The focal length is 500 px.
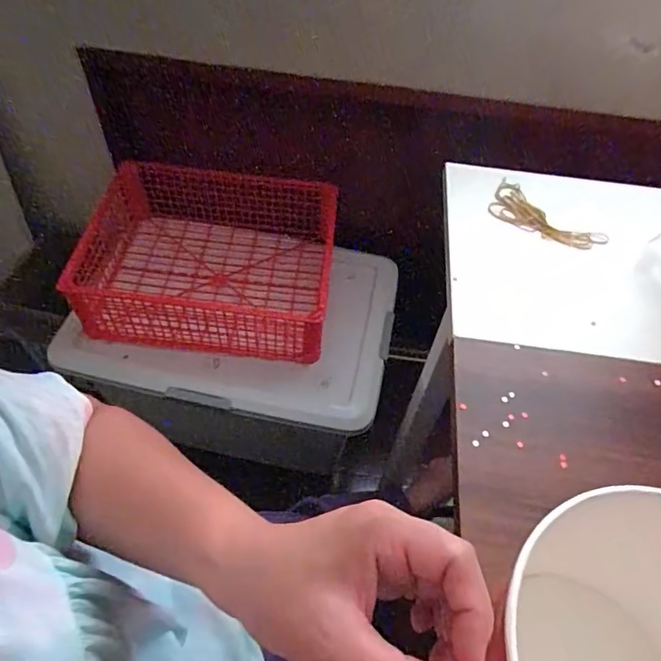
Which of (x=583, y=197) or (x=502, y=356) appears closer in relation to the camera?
(x=502, y=356)

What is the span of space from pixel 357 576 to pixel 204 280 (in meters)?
0.908

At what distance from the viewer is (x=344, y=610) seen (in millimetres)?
198

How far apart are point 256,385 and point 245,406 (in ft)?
0.150

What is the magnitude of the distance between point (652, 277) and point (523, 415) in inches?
9.87

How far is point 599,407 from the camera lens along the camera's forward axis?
432 mm

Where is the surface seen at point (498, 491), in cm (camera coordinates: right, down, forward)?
(13.0, 12.5, 38.6)

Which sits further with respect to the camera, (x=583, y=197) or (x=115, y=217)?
(x=115, y=217)

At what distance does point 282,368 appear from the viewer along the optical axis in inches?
36.59

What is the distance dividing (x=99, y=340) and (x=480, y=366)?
0.751 metres

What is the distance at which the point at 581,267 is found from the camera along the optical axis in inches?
21.88

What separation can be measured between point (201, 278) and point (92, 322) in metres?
0.231

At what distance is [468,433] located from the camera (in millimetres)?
412

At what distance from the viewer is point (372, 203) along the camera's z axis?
40.60 inches

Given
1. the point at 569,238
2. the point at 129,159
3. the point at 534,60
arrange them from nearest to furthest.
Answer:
the point at 569,238 < the point at 534,60 < the point at 129,159

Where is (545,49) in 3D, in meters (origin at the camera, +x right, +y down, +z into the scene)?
(0.392, -0.512, 0.905)

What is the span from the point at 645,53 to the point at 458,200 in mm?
582

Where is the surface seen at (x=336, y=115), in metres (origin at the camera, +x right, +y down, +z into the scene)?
(0.010, -0.362, 0.838)

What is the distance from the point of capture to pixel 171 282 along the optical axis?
102.7cm

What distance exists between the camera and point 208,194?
107.2 cm

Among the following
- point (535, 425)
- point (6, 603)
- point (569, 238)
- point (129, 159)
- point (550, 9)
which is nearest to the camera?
point (6, 603)

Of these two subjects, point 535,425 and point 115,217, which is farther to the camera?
point 115,217

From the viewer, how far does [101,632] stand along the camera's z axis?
0.273m
